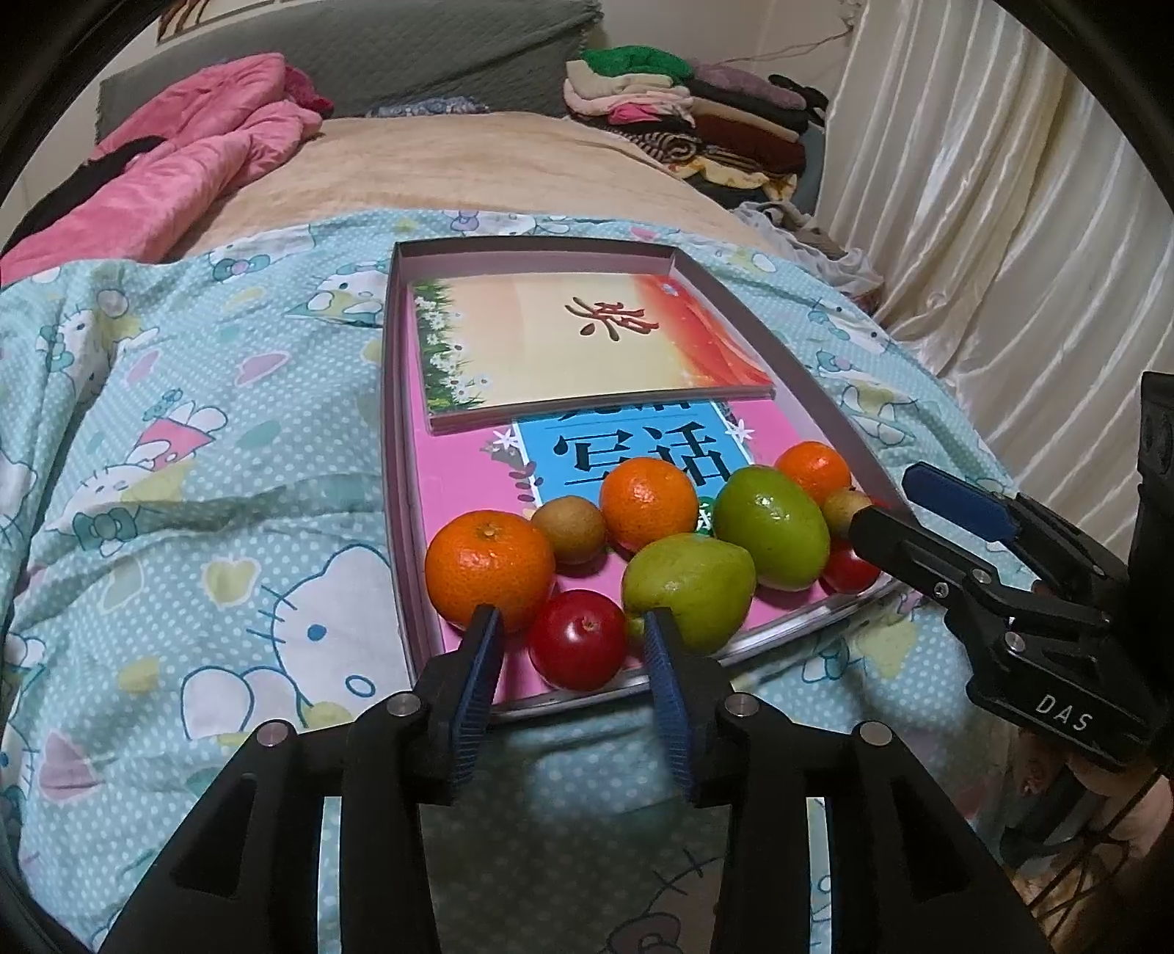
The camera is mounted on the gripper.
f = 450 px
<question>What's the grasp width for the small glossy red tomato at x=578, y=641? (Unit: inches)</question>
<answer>Approx. 1.2 in</answer>
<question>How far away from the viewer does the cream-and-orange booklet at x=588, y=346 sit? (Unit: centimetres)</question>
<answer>Approx. 24.1 cm</answer>
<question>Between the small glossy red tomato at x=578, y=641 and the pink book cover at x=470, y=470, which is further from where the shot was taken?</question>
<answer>The pink book cover</answer>
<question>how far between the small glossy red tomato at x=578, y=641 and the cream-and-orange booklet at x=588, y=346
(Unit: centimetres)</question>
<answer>Approx. 17.3 cm</answer>
